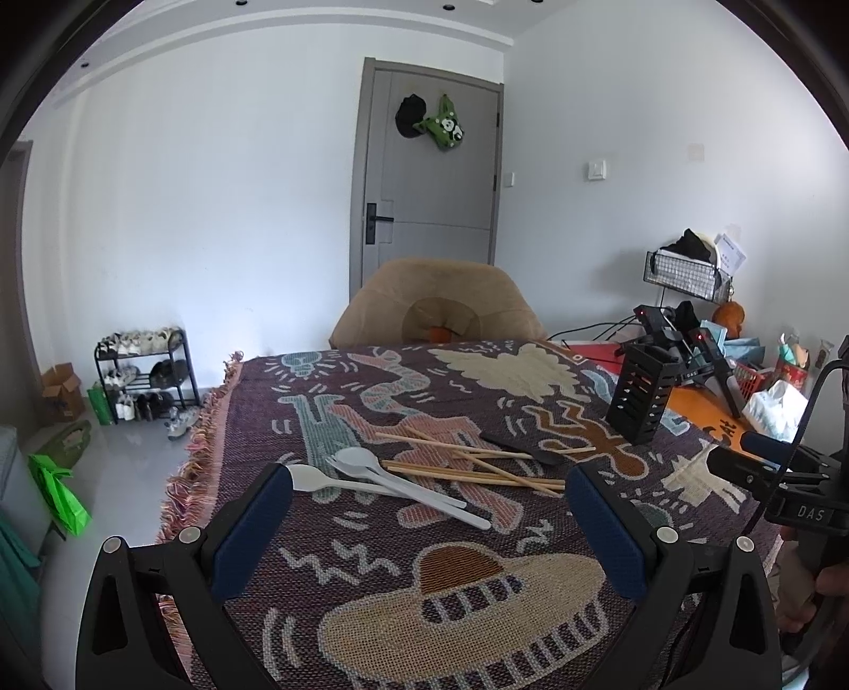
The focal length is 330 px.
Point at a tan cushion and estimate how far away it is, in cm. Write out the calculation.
Pixel: (411, 295)
Edges: (349, 304), (522, 296)
Size in pixels = sqrt((522 - 349)**2 + (304 - 296)**2) = 173 px
True size ~ 45.0 cm
Depth = focal length * true size / size in pixels = 330 * 45.0 / 173 = 85.8 cm
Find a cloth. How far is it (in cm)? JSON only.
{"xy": [366, 590], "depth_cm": 18.9}
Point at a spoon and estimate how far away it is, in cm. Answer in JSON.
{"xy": [361, 463], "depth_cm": 30.6}
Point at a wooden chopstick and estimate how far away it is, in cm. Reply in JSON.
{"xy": [431, 441], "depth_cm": 35.3}
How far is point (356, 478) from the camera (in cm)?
29.8
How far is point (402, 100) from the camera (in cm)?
131.1
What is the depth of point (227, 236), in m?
1.356
